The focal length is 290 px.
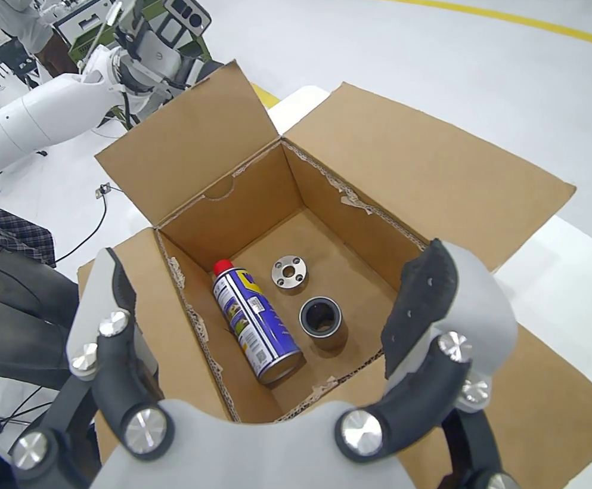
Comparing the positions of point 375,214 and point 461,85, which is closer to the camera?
point 375,214

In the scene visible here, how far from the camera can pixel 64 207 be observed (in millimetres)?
1824

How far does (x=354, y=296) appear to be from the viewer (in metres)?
0.423

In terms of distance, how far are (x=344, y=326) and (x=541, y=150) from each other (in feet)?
4.510

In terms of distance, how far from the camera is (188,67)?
0.363m

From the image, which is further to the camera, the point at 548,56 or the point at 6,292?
the point at 548,56

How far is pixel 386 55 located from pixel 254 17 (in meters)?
1.768

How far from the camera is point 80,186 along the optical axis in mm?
1920

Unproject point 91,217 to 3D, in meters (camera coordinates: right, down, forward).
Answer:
(-1.317, -0.164, 1.683)

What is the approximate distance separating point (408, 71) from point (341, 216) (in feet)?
5.731

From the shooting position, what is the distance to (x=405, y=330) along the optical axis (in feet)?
0.287

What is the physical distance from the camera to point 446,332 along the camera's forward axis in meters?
0.074

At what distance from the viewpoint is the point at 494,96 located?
143.9cm

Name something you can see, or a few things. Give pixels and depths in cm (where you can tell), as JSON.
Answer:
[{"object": "blue can", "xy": [251, 319], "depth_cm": 37.2}, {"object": "short dark tube", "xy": [321, 319], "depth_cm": 38.0}, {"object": "flat metal ring", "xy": [288, 274]}]

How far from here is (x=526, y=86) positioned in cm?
142.1

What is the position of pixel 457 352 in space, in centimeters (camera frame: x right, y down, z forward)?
(3.8, 2.6, 7.0)

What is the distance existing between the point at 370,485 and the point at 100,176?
243.2 cm

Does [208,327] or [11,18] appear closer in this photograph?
[208,327]
